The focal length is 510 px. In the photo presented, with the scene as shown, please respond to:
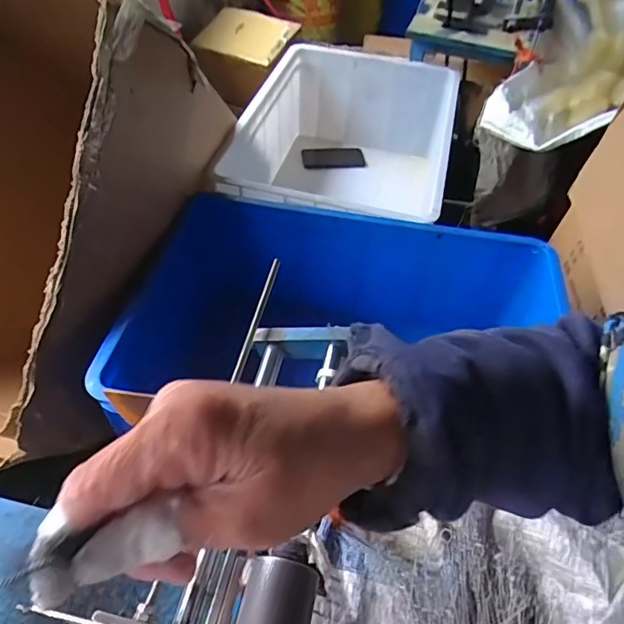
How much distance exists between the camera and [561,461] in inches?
10.34

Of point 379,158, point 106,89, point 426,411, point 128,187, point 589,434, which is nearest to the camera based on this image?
point 426,411

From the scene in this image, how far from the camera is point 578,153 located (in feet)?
3.512

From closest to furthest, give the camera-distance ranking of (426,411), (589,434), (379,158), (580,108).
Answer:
(426,411), (589,434), (580,108), (379,158)

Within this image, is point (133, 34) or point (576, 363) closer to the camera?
point (576, 363)

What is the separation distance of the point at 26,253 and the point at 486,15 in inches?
46.89

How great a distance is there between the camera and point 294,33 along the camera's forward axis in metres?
1.578

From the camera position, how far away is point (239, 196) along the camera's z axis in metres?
0.886

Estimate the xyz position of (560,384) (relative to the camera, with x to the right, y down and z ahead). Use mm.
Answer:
(128, 38, 265)

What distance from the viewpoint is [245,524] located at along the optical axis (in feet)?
0.557

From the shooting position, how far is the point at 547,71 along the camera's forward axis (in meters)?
1.071

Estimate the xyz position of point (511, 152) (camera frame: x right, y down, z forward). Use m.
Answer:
(0.437, -0.349, 1.120)

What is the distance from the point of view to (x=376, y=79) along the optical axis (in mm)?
1323

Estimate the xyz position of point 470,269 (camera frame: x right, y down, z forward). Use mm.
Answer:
(274, -73, 882)

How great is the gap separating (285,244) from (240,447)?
764 millimetres

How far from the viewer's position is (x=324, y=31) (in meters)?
2.024

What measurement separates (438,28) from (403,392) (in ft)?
4.096

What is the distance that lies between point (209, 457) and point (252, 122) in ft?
3.475

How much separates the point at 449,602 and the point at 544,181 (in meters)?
1.083

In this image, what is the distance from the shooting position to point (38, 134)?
0.910 metres

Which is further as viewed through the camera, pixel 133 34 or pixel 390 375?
pixel 133 34

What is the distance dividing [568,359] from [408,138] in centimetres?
137.0

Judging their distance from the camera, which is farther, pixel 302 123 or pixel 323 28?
pixel 323 28
